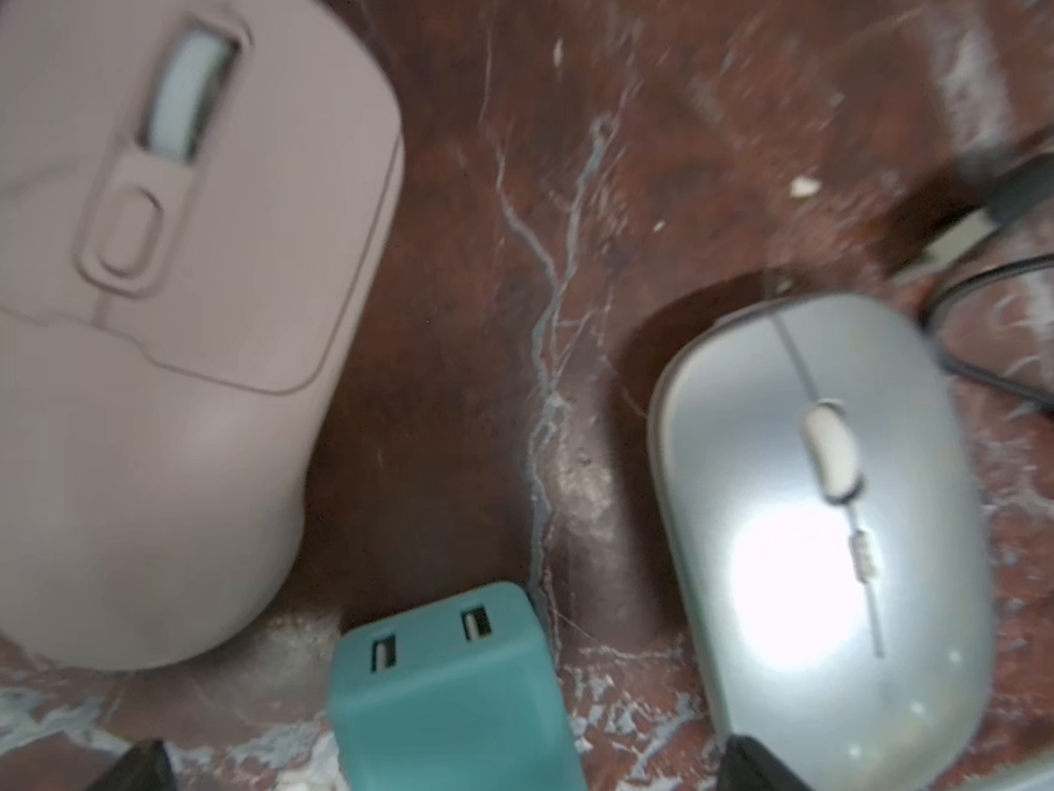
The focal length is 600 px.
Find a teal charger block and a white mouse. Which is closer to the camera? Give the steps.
Teal charger block: at (463, 769), depth ≈ 10.4 cm
White mouse: at (165, 180), depth ≈ 7.5 cm
Compare the depths: 7.5 < 10.4
Closer: white mouse
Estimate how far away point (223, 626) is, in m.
0.101
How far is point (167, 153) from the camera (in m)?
0.075
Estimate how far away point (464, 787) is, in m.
0.104
